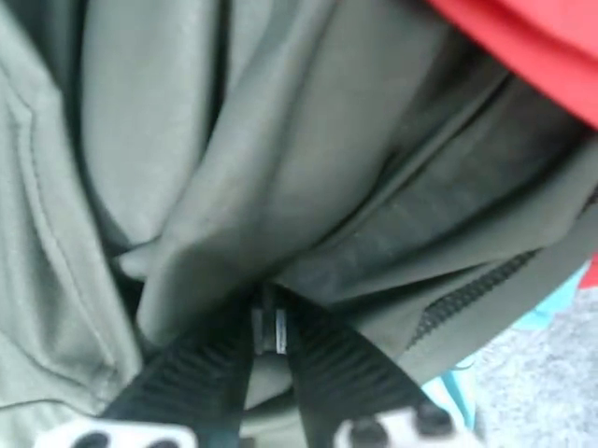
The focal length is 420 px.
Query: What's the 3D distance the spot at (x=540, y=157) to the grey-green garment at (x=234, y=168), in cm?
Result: Best guess: 9.4 centimeters.
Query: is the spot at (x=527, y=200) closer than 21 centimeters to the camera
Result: Yep.
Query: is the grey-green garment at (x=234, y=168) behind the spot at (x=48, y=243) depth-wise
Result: Nope.
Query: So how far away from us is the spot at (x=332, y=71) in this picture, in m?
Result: Roughly 0.111 meters.
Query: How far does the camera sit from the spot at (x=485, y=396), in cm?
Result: Looks like 17.6 centimeters.
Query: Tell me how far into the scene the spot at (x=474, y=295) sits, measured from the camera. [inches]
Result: That's 5.4 inches.
